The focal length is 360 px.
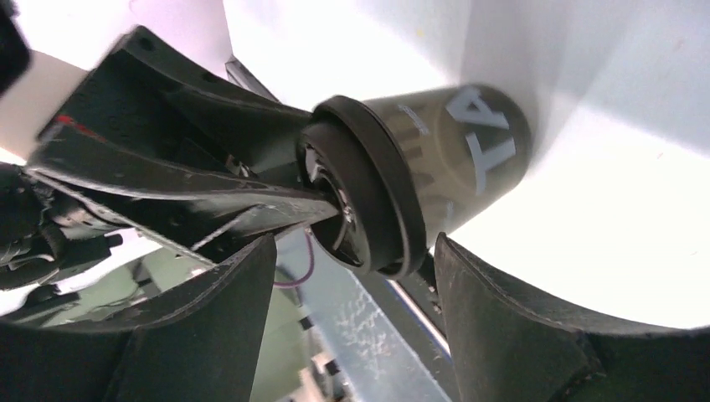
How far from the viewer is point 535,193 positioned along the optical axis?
19.9cm

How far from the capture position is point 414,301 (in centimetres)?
36.6

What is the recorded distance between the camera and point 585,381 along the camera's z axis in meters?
0.056

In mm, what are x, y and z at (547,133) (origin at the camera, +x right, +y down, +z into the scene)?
(95, -34, 180)

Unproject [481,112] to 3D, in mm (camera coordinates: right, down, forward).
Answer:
(59, -43, 174)

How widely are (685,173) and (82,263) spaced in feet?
1.160

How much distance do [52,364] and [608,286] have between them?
0.708ft

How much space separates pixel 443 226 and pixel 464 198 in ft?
0.053

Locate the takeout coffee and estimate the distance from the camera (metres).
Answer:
(452, 159), 0.153 metres

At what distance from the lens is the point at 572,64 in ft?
0.522

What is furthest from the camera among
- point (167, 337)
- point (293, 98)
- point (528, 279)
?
point (293, 98)

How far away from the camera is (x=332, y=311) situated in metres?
0.644

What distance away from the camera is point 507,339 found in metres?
0.078

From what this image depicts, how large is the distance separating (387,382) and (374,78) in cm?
43.0

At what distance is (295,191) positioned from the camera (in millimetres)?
168

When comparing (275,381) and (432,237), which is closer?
(432,237)

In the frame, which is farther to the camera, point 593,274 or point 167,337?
point 593,274

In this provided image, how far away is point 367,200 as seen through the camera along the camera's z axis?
0.141m
